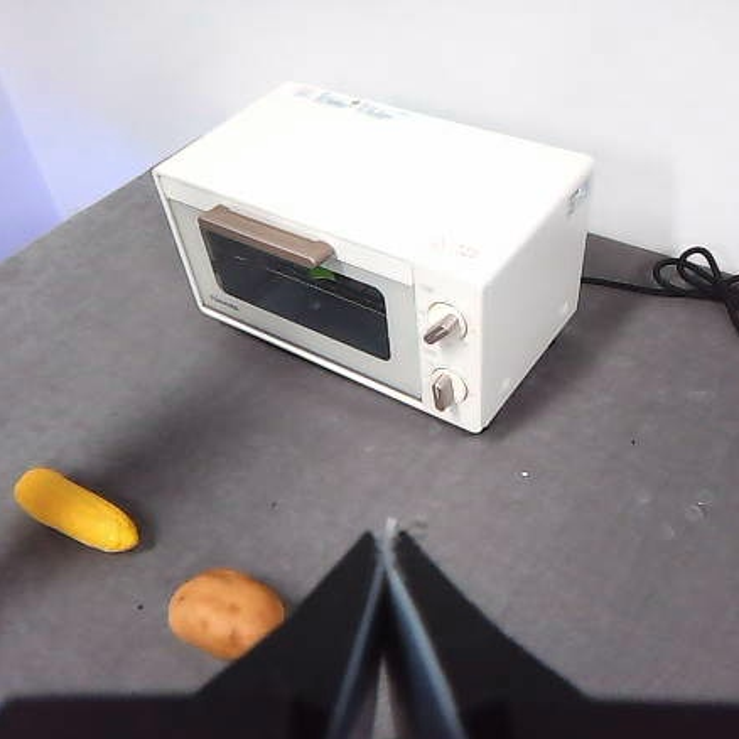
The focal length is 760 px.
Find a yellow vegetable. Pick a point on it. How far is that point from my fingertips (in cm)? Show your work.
Where the fingertips would meet: pixel (387, 549), depth ≈ 13.4 cm
Yellow vegetable: pixel (76, 508), depth ≈ 66.0 cm
Ahead = object depth - fingertip depth = 66.0 - 13.4 = 52.6 cm
Right of the fingertips ≈ -26.9 cm
Down from the fingertips ≈ 6.6 cm
Total distance = √(ahead² + right² + down²) = √(52.6² + (-26.9)² + 6.6²) = 59.4 cm
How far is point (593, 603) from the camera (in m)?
0.608
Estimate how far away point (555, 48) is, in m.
0.797
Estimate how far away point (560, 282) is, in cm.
72.4
